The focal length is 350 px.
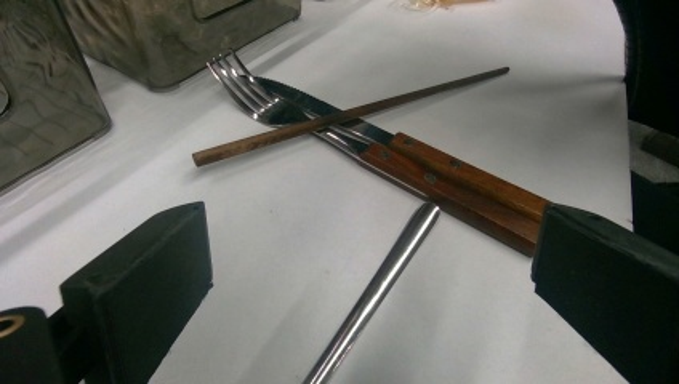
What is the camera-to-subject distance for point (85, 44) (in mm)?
206

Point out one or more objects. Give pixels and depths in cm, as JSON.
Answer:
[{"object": "knife", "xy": [473, 181], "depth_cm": 17.4}, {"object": "fork", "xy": [255, 92], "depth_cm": 20.9}, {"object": "brown chopstick", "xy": [353, 116], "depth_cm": 20.7}, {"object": "metal spoon handle", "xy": [385, 271], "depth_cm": 14.8}]

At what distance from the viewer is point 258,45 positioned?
25.3cm

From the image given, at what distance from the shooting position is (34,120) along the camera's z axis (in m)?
0.14

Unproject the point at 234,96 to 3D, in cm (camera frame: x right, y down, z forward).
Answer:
(-6.1, -5.5, 20.4)

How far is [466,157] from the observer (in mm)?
204

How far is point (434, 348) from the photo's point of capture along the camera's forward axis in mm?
130

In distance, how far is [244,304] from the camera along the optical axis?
0.13 metres

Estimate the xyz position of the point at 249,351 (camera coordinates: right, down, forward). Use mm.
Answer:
(-31, 56, 121)

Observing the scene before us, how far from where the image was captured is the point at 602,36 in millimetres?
356

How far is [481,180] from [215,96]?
0.522 ft

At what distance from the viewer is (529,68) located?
11.40 inches

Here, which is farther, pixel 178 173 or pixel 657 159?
pixel 657 159

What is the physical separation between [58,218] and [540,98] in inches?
12.01

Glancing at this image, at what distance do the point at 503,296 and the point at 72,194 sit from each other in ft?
0.64

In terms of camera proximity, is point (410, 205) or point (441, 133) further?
point (441, 133)

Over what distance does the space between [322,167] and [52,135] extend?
0.12 meters
